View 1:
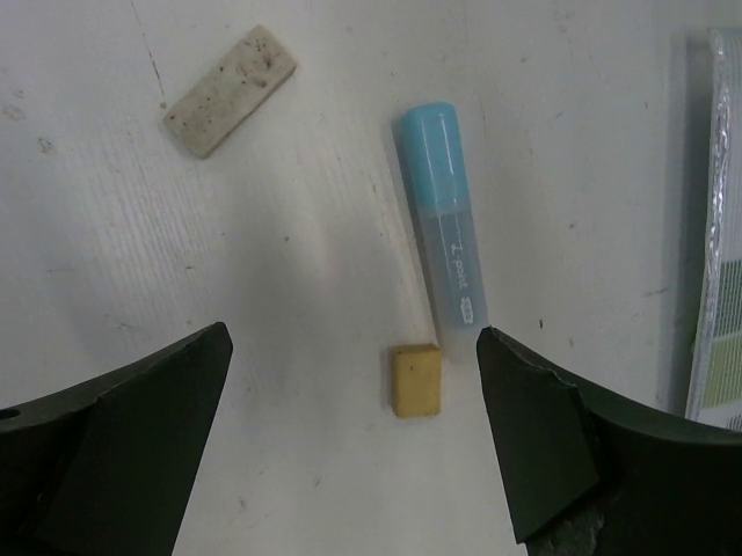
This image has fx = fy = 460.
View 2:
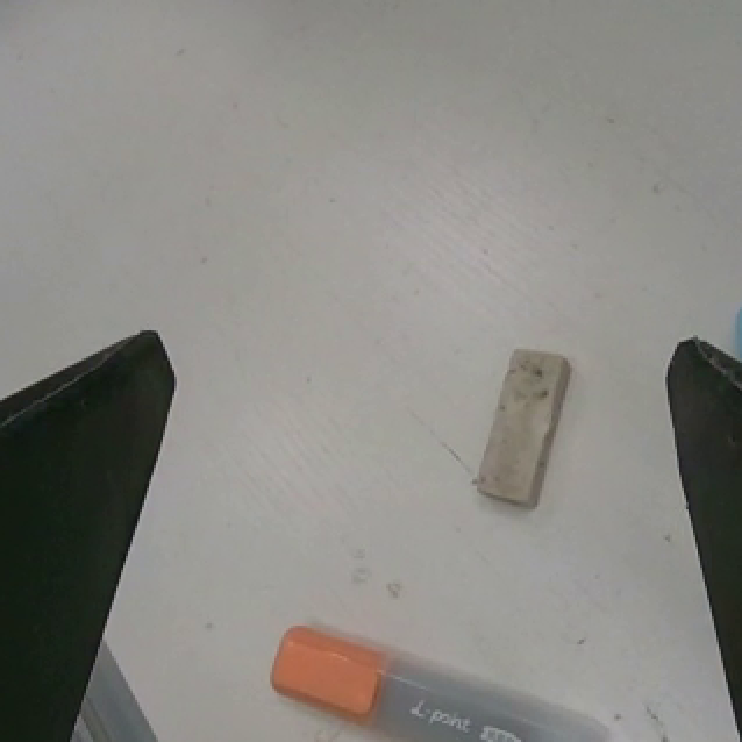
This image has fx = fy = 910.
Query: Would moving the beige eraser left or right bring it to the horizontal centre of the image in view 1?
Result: Right.
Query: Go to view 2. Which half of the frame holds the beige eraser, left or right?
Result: Right.
